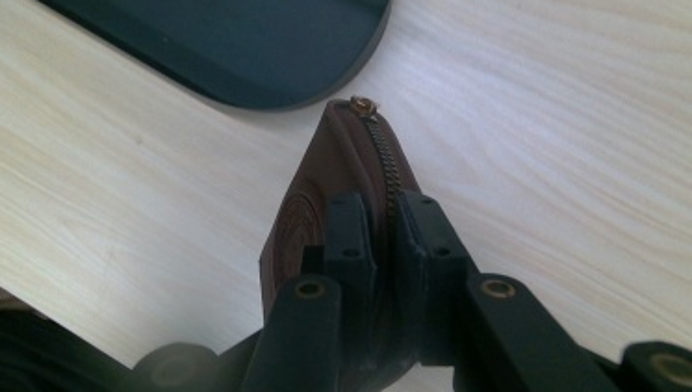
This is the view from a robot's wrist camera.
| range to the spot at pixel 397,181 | 4.9 inches. |
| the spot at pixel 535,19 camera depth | 9.3 inches. |
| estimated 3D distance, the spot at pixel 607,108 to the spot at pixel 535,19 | 2.7 inches. |
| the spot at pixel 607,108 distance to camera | 9.4 inches. |
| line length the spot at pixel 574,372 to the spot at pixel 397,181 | 3.1 inches. |
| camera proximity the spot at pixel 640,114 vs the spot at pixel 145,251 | The spot at pixel 640,114. |
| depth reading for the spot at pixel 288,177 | 10.3 inches. |
